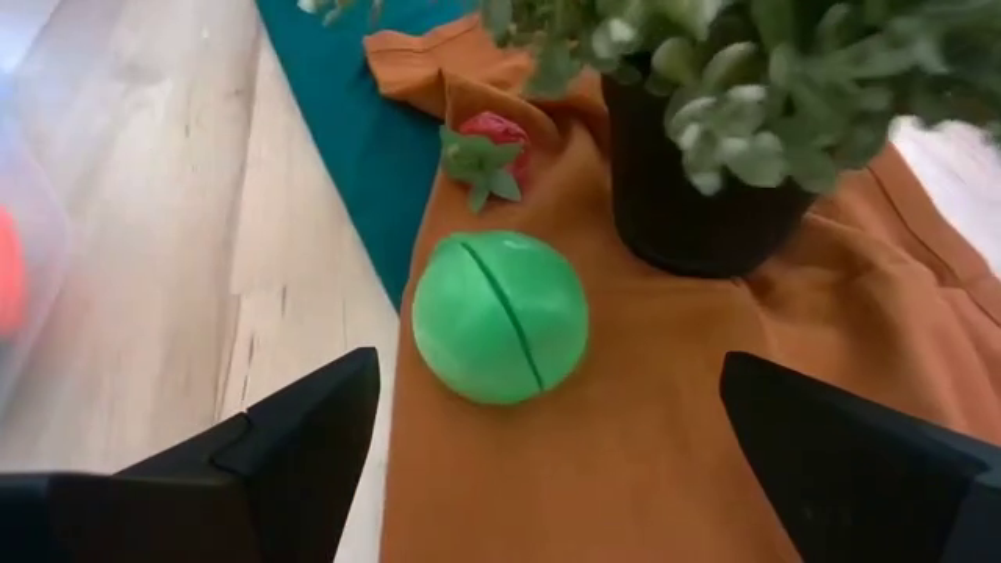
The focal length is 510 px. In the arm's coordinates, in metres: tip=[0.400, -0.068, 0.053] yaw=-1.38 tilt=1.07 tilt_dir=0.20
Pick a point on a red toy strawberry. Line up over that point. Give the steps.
Red toy strawberry: pixel (485, 149)
Spot straight below the gripper: (535, 462)
Gap right in the image ≈ -0.015 m
Gap up in the image ≈ 0.111 m
Image right, in the arm's axes = (cos(yaw), sin(yaw)) = (cos(-1.38), sin(-1.38)) = (0.190, -0.982)
Image up, in the arm's axes = (-sin(yaw), cos(yaw)) = (0.982, 0.190)
Move = gap right * image right + gap up * image up = -0.015 * (0.190, -0.982) + 0.111 * (0.982, 0.190) = (0.106, 0.036) m
Goal = tip + move = (0.400, -0.068) + (0.106, 0.036) = (0.506, -0.032) m
Distance to move = sqrt(0.106^2 + 0.036^2) = 0.112 m
Lined up before the move (within 0.02 m)? 0.112 >= 0.02, so no
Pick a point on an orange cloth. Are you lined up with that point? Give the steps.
Orange cloth: pixel (596, 474)
Spot straight below the gripper: (535, 462)
Gap right in the image ≈ 0.018 m
Gap up in the image ≈ -0.003 m
Image right, in the arm's axes = (cos(yaw), sin(yaw)) = (cos(-1.38), sin(-1.38)) = (0.190, -0.982)
Image up, in the arm's axes = (-sin(yaw), cos(yaw)) = (0.982, 0.190)
Move = gap right * image right + gap up * image up = 0.018 * (0.190, -0.982) + (-0.003) * (0.982, 0.190) = (0.000, -0.018) m
Goal = tip + move = (0.400, -0.068) + (0.000, -0.018) = (0.400, -0.086) m
Distance to move = sqrt(0.000^2 + (-0.018)^2) = 0.018 m
Lined up (within 0.02 m)? 0.018 < 0.02, so yes
